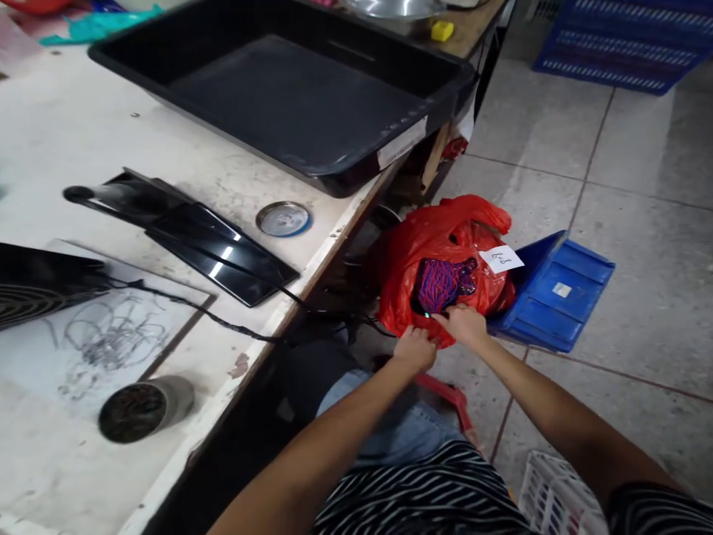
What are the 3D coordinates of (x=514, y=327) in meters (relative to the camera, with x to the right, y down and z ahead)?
(0.335, 0.170, 0.444)

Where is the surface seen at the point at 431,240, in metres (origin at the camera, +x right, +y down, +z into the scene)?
(0.158, -0.074, 0.474)

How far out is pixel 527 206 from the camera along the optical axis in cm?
97.6

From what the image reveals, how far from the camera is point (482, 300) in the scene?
471 mm

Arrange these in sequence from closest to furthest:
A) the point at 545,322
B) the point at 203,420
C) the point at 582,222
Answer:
1. the point at 203,420
2. the point at 545,322
3. the point at 582,222

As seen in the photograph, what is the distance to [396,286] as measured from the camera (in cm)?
48.0

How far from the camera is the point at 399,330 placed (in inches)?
18.58

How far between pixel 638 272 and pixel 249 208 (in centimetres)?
144.9

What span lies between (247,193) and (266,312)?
8.87 inches

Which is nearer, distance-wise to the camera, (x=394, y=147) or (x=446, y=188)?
(x=394, y=147)

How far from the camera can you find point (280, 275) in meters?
0.315

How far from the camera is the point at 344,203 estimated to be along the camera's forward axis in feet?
1.116

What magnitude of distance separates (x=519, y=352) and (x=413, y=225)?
32.30 inches

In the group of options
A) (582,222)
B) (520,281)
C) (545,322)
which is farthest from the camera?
(582,222)

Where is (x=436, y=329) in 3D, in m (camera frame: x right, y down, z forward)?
(0.180, 0.185, 0.504)

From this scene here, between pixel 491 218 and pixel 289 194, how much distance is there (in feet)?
1.397

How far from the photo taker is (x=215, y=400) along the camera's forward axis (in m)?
0.285

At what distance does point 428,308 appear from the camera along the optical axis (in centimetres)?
50.9

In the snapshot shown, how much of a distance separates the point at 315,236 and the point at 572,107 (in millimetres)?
1739

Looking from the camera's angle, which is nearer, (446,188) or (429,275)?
(429,275)

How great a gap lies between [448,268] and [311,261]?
31.3cm

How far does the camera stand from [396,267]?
480 millimetres

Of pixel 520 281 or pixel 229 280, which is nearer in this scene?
pixel 229 280
